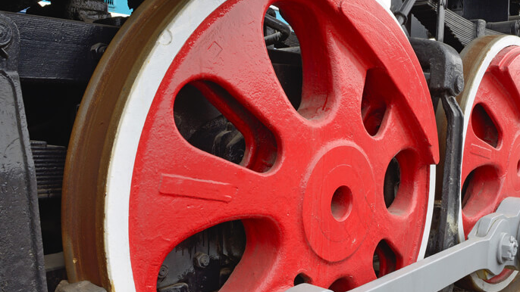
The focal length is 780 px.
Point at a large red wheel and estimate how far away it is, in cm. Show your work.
Location: (503, 136)
Opposite edges: (494, 290), (510, 36)
Apparent span = √((510 - 494)² + (290 - 36)²) = 255 px
Real span ≈ 126.9 cm
Distance = focal length × real span / apparent span = 780 × 126.9 / 255 = 388.2 cm
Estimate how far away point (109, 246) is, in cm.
212.3
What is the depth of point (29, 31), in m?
2.17
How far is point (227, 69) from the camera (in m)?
2.37
